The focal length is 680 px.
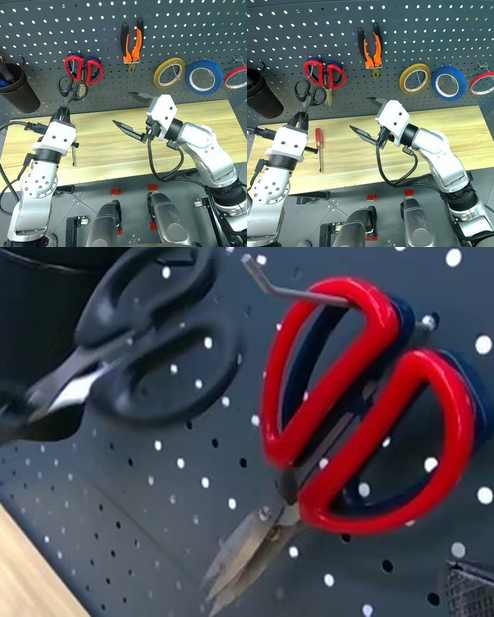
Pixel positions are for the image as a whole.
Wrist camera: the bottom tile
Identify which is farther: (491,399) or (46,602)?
(46,602)

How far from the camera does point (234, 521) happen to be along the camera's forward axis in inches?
13.69

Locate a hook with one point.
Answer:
(272, 288)

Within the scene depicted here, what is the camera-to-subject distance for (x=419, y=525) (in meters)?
0.27

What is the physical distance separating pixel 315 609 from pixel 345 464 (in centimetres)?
9.7

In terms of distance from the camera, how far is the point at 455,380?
0.21 m

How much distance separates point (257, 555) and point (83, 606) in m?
0.24

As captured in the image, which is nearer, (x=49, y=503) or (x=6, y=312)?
(x=6, y=312)

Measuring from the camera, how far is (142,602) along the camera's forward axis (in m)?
0.43

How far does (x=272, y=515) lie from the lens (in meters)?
0.28

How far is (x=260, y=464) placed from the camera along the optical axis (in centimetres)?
32.8

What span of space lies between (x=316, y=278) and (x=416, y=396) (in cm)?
8.6

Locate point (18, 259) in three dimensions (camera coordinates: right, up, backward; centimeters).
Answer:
(-10.4, 7.9, -30.7)

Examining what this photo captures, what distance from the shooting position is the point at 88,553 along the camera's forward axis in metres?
0.48

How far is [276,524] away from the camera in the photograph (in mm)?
280

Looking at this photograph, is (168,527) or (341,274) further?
(168,527)

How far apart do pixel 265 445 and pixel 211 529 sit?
10.6 cm

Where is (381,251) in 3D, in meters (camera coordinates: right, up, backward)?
(0.049, 0.066, -0.271)
